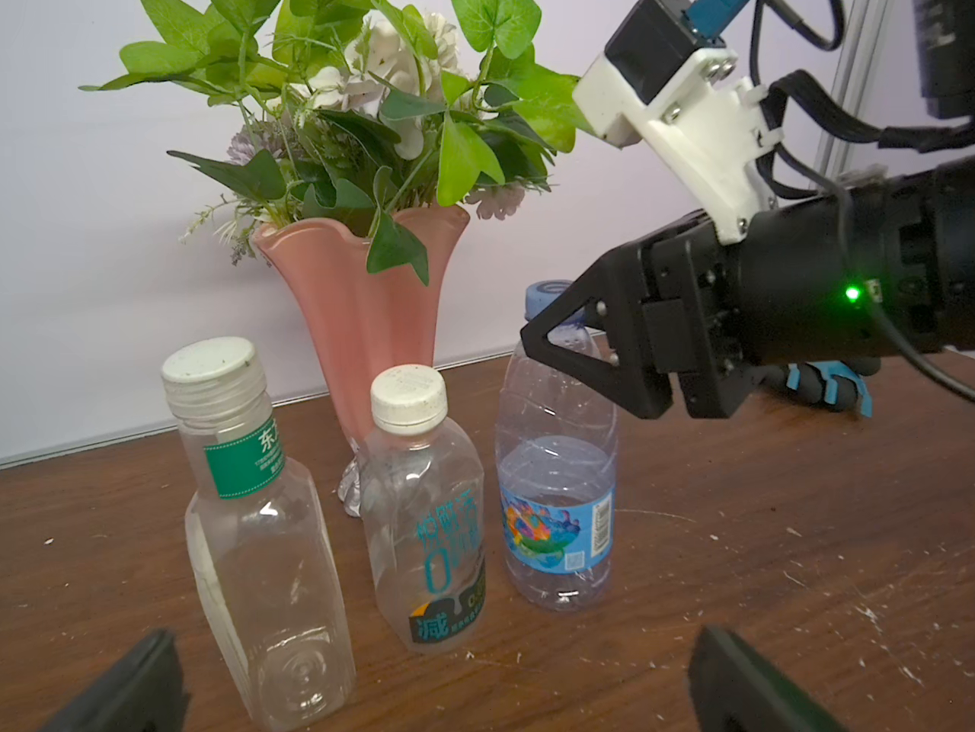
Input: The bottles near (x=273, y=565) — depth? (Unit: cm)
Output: About 24.2 cm.
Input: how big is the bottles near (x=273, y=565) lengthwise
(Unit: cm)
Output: About 20.8 cm.
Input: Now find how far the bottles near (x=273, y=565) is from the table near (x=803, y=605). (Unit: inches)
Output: About 13.0 in.
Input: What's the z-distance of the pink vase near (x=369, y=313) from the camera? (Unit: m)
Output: About 0.338 m.
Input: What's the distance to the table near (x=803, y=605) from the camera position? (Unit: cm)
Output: About 32.9 cm.
